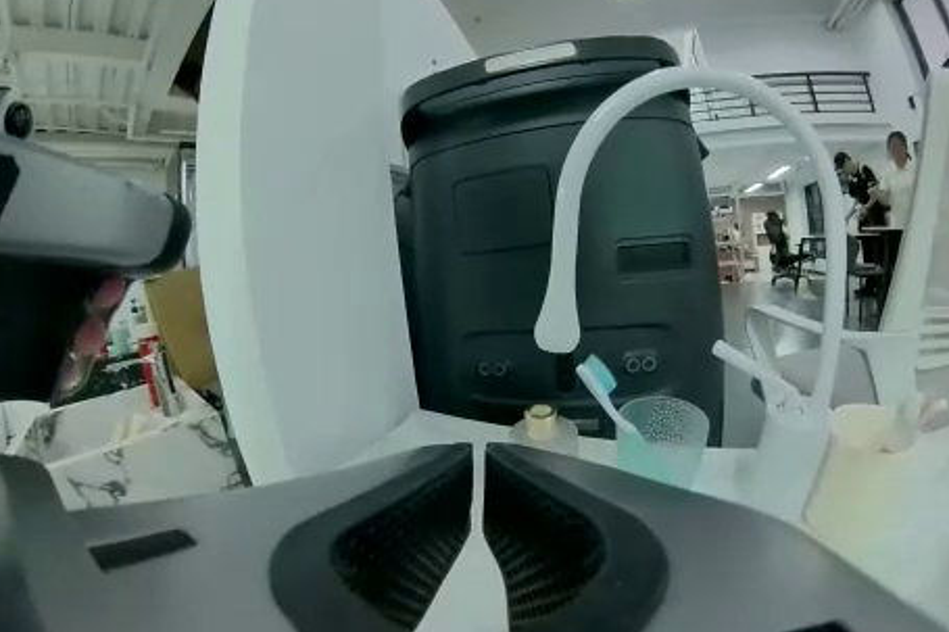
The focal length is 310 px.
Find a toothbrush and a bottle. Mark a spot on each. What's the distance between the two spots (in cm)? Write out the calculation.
Toothbrush: at (593, 372), depth ≈ 20.5 cm
Bottle: at (541, 428), depth ≈ 27.3 cm
Difference in the image plane ≈ 7.4 cm
Depth difference = 27.3 - 20.5 = 6.8 cm
Total distance = √(difference in the image plane² + depth difference²) = √(7.4² + 6.8²) = 10.0 cm
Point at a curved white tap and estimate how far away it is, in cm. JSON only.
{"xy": [555, 328], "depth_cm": 19.4}
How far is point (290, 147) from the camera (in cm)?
33.1
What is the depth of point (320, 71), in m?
0.359
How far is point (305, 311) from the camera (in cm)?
35.1
